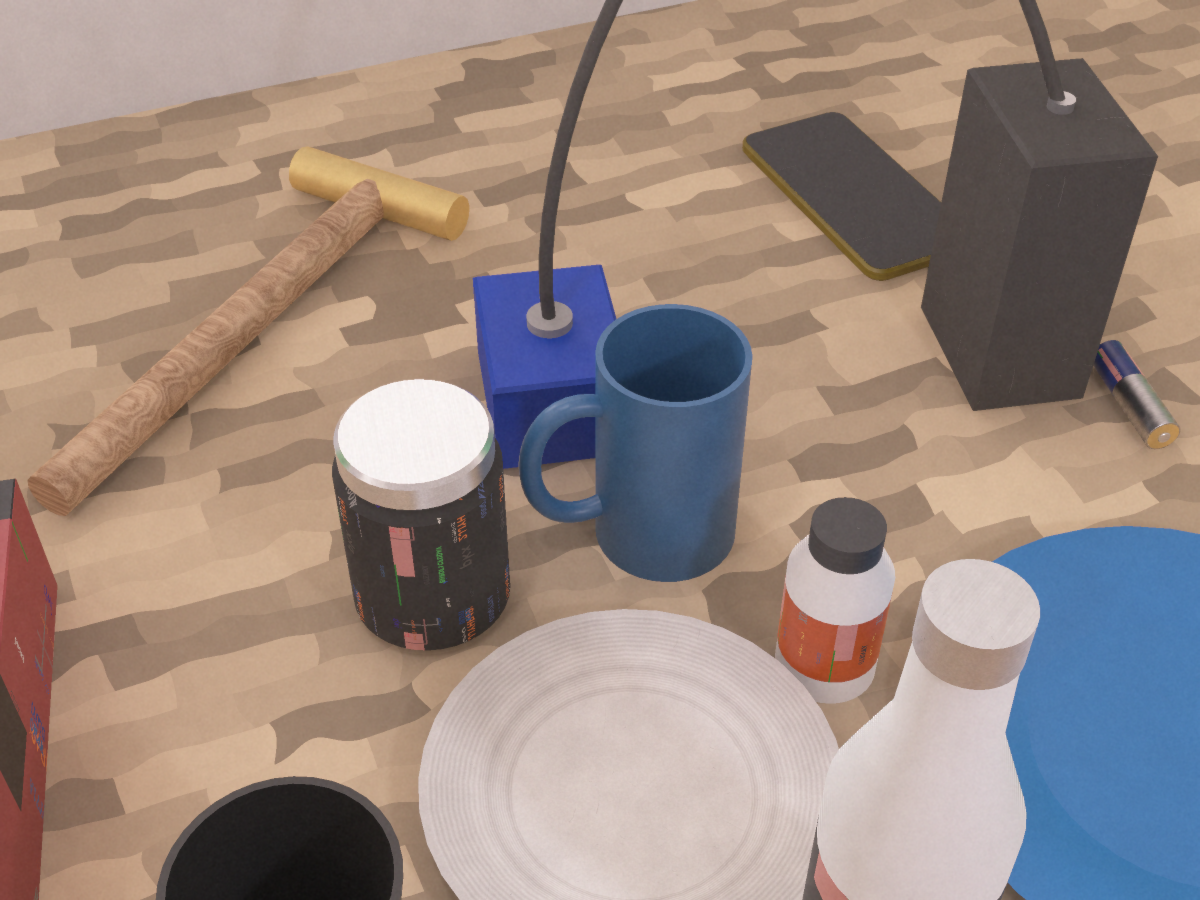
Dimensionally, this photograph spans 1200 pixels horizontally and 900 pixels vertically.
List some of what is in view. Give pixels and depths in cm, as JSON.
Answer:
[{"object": "battery", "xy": [1135, 395], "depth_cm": 76.0}, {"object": "bottle", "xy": [935, 755], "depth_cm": 40.9}]

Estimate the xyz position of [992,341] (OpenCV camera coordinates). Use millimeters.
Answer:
(194, -54, 740)

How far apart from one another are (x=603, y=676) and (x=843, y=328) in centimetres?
27.5

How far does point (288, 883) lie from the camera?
0.543 m

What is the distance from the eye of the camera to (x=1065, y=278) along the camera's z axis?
719 mm

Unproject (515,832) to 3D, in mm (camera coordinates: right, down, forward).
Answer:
(-33, 151, 594)

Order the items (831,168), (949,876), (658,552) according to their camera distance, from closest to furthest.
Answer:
(949,876) → (658,552) → (831,168)

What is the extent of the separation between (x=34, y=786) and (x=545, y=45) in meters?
0.634

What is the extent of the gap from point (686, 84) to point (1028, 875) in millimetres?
602

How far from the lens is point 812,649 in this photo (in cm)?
62.3

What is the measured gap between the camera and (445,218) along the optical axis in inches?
33.86

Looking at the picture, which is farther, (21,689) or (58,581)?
(58,581)

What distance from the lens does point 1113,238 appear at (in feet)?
2.315

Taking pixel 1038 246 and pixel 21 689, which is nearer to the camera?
pixel 21 689

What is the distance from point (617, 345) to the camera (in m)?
0.661

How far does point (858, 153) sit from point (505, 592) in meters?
0.412

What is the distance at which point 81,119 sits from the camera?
3.165 feet

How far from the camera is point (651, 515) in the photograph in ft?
2.174
